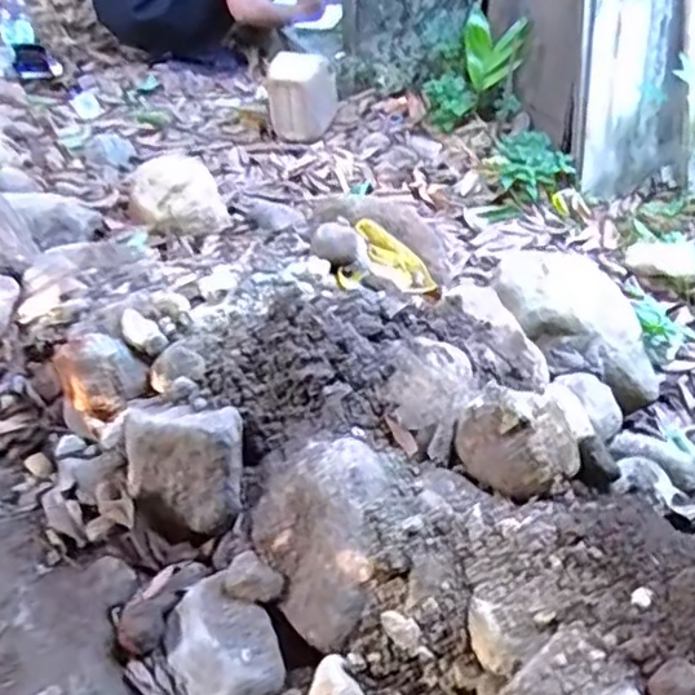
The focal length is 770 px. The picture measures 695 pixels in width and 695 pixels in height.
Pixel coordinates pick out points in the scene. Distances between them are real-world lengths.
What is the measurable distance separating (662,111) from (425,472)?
1.50m

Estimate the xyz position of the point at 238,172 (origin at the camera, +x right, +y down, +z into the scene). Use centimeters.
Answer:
(-28.2, -45.9, 204.9)

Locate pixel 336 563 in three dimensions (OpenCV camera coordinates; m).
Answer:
(-0.011, 0.234, 0.830)

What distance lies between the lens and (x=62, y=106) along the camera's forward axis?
2.23 m

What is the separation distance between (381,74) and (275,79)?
35.6 centimetres

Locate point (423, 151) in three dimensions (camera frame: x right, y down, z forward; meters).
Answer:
(0.207, -0.528, 2.065)

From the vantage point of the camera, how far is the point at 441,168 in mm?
2053

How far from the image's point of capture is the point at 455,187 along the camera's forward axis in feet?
6.62

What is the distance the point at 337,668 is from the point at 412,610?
9.4 centimetres

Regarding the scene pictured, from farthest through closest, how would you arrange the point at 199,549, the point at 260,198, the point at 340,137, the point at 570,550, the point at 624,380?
the point at 340,137 → the point at 260,198 → the point at 624,380 → the point at 199,549 → the point at 570,550

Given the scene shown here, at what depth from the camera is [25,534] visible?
995 millimetres

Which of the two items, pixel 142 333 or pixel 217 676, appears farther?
pixel 142 333

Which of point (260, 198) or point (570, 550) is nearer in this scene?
point (570, 550)

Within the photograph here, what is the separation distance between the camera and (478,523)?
81.2 cm

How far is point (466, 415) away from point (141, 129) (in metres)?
1.59

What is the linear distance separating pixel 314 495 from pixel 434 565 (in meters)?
0.16

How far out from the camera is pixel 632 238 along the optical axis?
1.81 metres

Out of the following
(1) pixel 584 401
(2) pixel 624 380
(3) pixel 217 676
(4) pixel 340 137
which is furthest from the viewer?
(4) pixel 340 137

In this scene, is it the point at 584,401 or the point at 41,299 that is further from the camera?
the point at 41,299

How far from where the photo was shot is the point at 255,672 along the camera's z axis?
81.8cm

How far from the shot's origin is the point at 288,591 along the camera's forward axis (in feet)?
2.87

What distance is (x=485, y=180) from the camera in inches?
77.70

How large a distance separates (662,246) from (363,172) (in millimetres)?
791
